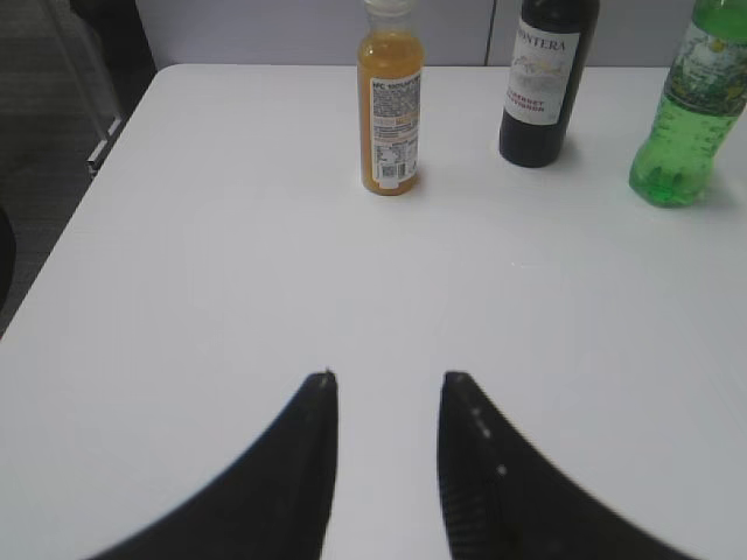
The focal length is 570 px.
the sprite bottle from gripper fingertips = 39.5 centimeters
